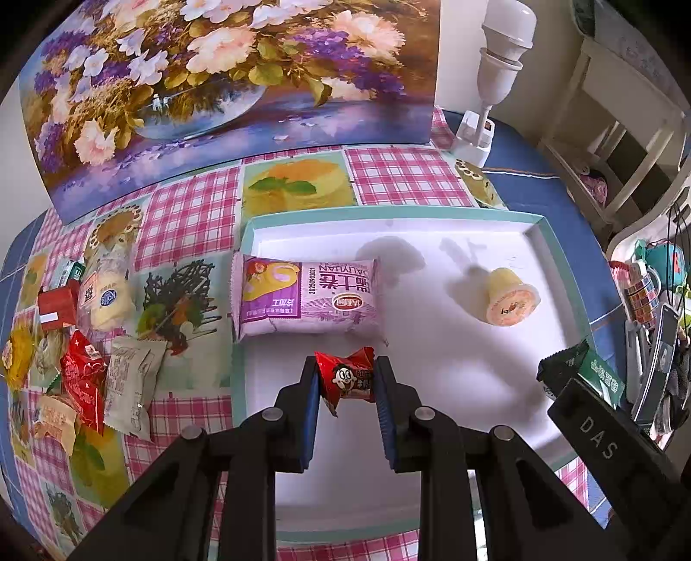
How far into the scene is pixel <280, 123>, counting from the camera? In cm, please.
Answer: The depth is 24.4 cm.
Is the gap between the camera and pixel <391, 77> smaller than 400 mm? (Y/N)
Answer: Y
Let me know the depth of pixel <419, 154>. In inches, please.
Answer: About 11.0 in from the camera.
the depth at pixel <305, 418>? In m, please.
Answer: 0.077 m.
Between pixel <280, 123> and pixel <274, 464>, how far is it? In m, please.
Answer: Estimated: 0.306 m.
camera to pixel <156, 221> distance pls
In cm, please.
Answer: Estimated at 23.1 cm.
